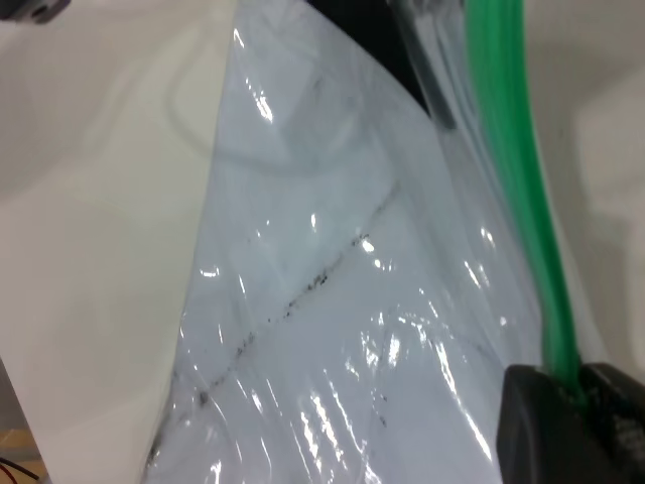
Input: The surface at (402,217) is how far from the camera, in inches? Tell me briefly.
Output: From the viewpoint of this photo, the surface at (402,217) is 10.7 in away.
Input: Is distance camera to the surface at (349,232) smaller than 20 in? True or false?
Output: True.
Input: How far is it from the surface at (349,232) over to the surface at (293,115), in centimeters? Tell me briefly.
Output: From the surface at (349,232) to the surface at (293,115) it is 7.0 cm.
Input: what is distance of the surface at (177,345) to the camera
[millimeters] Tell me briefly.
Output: From the viewpoint of this photo, the surface at (177,345) is 295 mm away.
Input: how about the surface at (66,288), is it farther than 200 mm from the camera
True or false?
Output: True.
